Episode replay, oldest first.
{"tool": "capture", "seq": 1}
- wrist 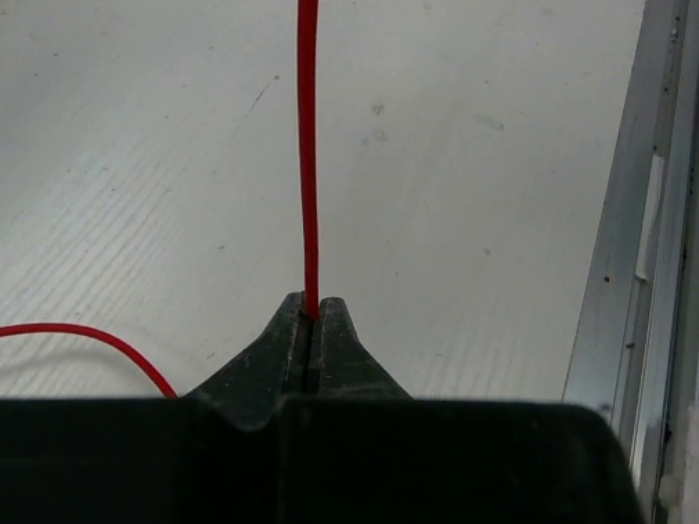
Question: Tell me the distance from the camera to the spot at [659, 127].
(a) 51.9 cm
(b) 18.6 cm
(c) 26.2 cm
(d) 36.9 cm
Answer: (c) 26.2 cm

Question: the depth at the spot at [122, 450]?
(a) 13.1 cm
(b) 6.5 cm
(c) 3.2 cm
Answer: (c) 3.2 cm

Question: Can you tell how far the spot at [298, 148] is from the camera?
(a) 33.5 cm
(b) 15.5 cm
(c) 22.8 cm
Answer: (c) 22.8 cm

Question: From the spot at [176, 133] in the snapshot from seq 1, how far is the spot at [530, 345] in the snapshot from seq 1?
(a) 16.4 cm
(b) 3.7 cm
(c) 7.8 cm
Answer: (a) 16.4 cm

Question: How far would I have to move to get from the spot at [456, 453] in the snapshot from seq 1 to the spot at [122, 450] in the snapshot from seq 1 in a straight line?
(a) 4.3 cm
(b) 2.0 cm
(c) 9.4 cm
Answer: (b) 2.0 cm

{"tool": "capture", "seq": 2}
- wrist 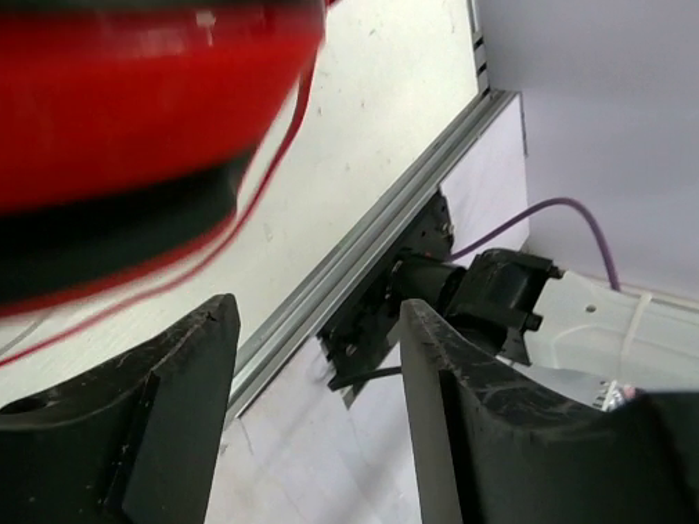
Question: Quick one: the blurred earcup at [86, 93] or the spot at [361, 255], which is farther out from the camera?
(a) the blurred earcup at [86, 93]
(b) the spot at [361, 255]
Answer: (b) the spot at [361, 255]

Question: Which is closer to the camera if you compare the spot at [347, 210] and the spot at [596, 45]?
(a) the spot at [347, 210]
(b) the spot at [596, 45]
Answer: (a) the spot at [347, 210]

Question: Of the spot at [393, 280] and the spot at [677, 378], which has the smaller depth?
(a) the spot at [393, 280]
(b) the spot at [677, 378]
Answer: (b) the spot at [677, 378]

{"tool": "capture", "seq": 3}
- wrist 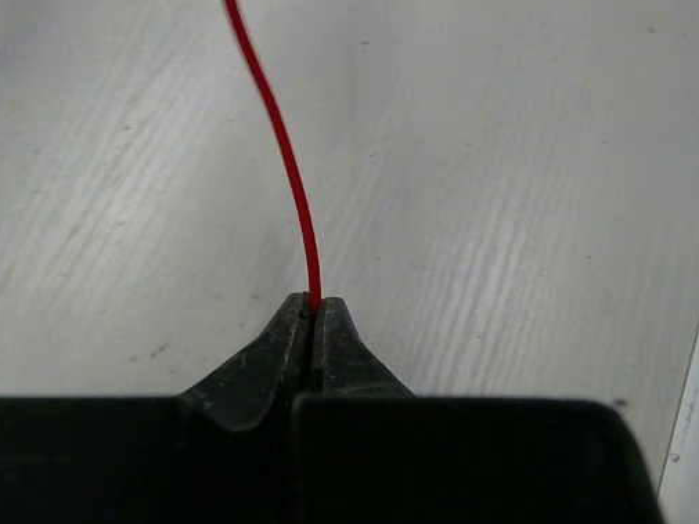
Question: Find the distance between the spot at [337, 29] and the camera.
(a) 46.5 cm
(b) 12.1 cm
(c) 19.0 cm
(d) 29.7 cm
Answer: (c) 19.0 cm

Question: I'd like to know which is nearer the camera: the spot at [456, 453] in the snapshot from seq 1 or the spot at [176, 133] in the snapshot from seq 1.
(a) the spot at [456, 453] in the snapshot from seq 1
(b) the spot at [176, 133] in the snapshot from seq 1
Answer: (a) the spot at [456, 453] in the snapshot from seq 1

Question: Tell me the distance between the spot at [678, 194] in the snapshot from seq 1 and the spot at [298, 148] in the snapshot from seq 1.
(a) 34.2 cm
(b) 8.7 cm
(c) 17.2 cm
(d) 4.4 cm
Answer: (c) 17.2 cm

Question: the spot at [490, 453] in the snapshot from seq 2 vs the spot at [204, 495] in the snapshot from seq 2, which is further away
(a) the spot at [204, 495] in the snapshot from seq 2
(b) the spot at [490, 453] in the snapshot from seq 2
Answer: (a) the spot at [204, 495] in the snapshot from seq 2

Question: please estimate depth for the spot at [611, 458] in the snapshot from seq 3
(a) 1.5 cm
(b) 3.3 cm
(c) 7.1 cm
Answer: (b) 3.3 cm

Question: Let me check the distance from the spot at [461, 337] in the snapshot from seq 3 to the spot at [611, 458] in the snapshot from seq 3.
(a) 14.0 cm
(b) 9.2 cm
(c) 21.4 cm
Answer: (a) 14.0 cm

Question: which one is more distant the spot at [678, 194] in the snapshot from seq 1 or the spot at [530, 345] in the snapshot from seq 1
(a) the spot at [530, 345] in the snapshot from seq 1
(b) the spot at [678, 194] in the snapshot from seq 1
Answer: (b) the spot at [678, 194] in the snapshot from seq 1

